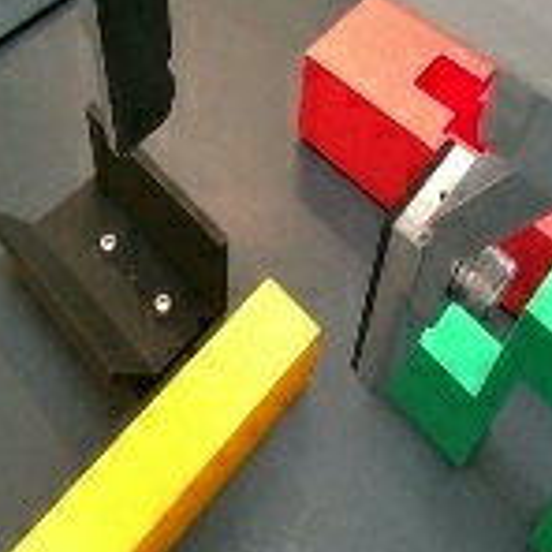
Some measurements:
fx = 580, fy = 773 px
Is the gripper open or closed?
The gripper is open.
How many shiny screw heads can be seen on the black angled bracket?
Two screw heads
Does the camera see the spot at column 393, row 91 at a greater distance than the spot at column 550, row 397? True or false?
True.
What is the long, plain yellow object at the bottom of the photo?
A rectangular block
